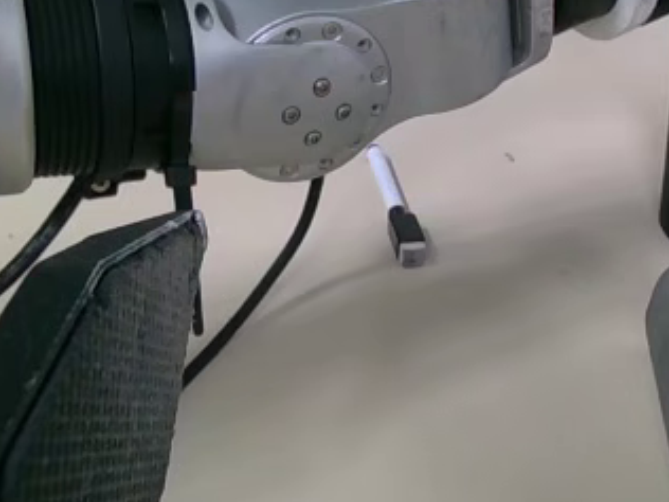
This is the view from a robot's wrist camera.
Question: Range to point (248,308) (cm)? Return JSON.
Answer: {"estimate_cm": 34}

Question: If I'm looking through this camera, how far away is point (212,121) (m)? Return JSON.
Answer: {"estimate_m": 0.23}

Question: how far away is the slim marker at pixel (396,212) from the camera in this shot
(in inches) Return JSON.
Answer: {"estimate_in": 15}

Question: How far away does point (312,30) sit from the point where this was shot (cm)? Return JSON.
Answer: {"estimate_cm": 22}

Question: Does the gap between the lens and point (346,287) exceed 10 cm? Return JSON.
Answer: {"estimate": true}

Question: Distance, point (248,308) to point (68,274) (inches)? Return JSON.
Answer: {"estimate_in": 10}

